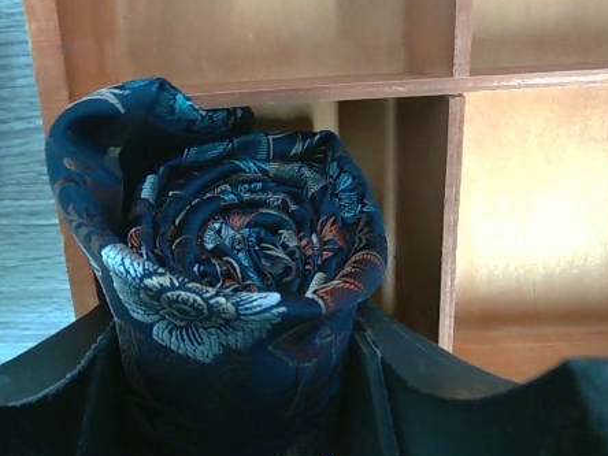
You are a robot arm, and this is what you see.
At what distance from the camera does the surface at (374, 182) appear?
16.3 cm

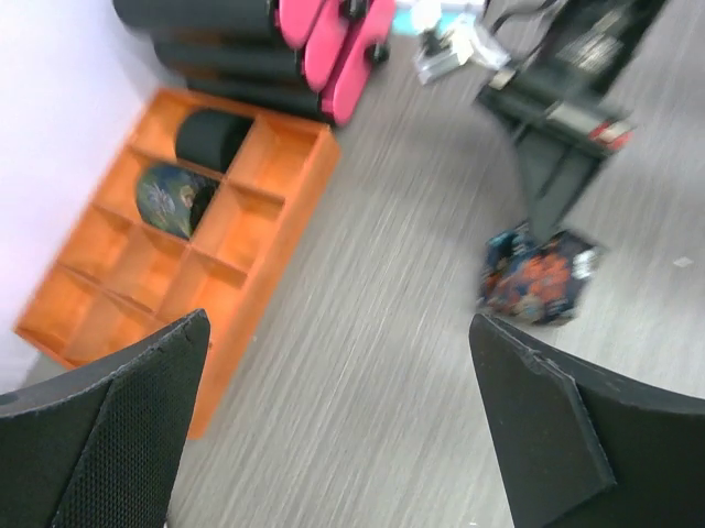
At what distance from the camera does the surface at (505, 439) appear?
11.8 cm

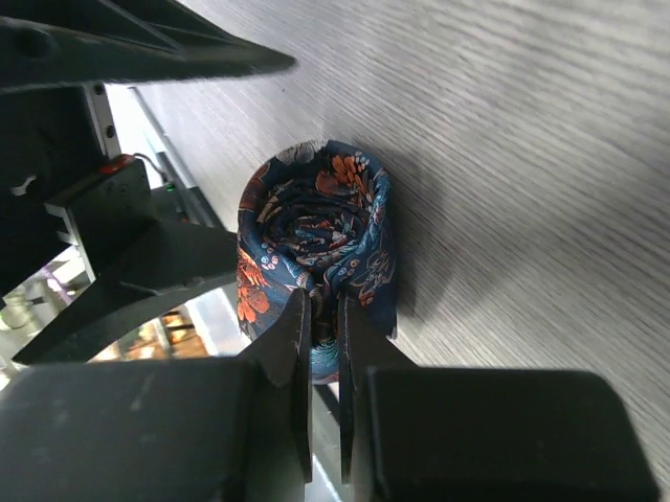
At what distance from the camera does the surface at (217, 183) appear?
40.8 cm

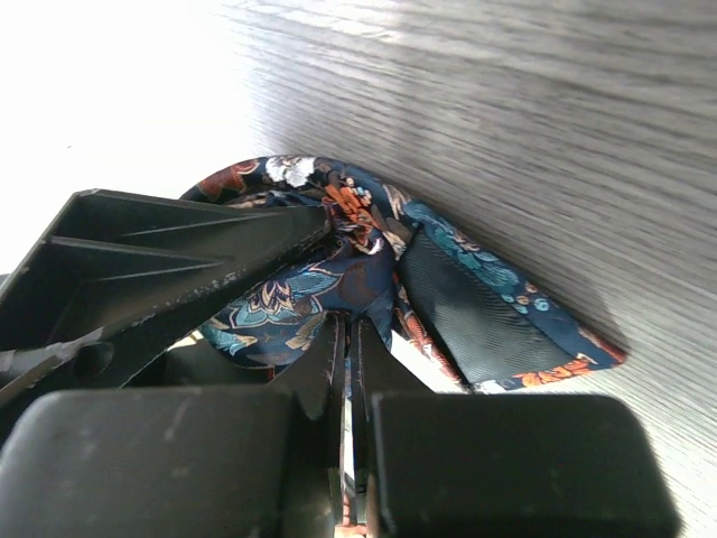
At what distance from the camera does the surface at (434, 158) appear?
10.3 cm

